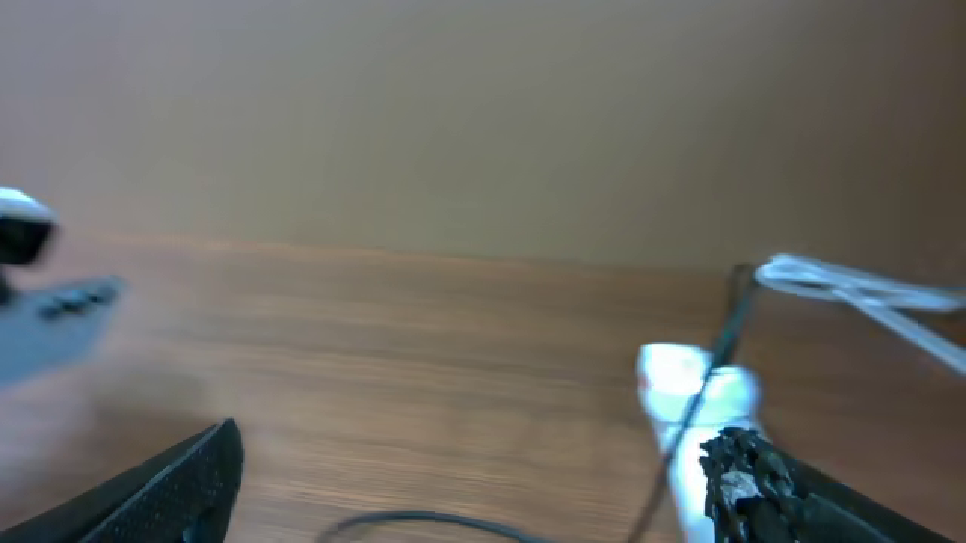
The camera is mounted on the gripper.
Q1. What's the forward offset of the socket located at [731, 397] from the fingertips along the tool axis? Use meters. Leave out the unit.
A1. 0.193

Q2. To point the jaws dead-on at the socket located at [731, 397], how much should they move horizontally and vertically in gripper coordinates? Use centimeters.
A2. right 17.0 / down 14.4

